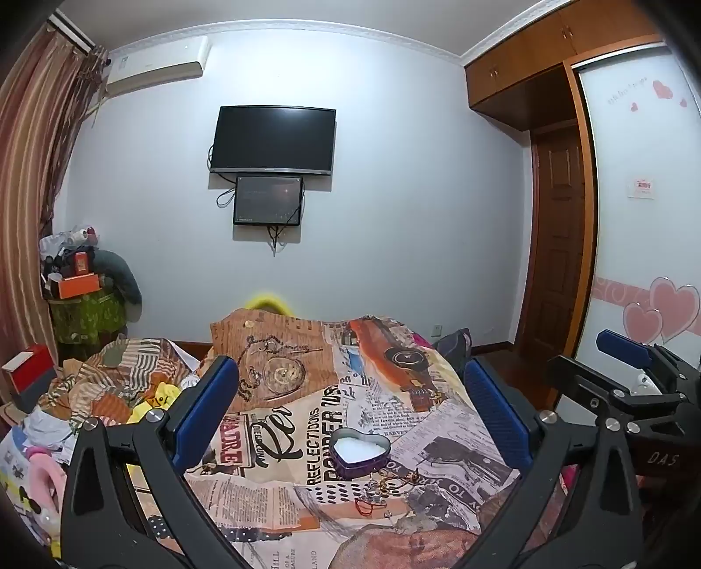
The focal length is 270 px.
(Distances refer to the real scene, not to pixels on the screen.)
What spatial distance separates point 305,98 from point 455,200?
1.265 m

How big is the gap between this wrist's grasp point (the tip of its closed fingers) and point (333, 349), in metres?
0.749

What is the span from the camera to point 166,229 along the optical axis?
136.7cm

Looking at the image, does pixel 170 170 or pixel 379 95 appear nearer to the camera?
pixel 170 170

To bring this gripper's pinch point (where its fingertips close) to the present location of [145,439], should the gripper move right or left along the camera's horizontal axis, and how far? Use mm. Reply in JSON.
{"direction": "left", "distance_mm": 60}

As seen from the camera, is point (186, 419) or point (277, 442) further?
point (277, 442)

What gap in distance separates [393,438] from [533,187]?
7.646ft

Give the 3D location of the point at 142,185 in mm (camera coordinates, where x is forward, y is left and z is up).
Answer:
(1263, 1344, 624)

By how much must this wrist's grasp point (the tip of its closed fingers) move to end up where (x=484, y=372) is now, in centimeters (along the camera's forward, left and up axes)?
(-3.7, -5.3, -0.1)

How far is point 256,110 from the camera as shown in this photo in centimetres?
131.0

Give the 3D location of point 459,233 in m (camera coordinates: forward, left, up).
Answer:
(1.847, -0.793, 0.355)

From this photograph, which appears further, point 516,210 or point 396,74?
point 516,210

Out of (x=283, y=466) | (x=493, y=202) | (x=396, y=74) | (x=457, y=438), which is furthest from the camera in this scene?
(x=493, y=202)

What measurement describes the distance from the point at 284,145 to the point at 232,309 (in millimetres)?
1047

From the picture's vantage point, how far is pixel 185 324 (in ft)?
4.923

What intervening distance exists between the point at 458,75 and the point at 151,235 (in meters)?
2.598

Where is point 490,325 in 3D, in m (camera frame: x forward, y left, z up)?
(2.102, -1.204, -0.379)

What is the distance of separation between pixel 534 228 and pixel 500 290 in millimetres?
626

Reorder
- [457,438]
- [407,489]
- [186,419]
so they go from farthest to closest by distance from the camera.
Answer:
[457,438]
[407,489]
[186,419]

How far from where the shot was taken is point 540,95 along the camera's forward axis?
44.89 inches

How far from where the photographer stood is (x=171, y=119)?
1.230m

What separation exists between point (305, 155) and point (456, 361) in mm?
1601

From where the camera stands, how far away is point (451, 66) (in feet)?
5.189

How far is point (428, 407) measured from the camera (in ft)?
1.739

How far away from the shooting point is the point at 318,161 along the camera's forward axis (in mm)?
1468

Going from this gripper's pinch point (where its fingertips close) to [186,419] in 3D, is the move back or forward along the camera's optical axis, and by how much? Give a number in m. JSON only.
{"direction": "back", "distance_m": 0.064}

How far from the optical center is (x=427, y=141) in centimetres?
166.4
